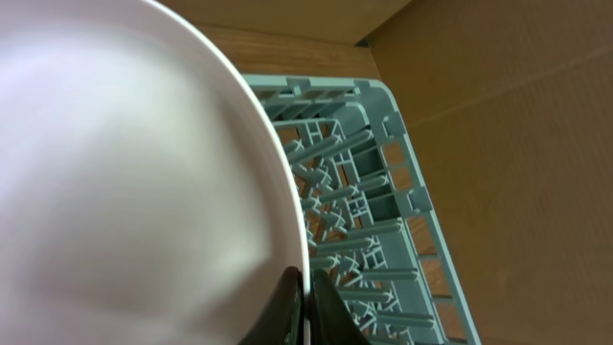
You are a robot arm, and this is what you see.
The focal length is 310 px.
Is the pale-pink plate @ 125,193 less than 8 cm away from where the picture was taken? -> no
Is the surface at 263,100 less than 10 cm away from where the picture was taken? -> no
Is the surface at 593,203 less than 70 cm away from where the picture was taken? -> yes
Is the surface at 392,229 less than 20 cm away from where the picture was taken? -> no
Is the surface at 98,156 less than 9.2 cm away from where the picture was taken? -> no
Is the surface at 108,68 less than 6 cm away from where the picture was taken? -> no
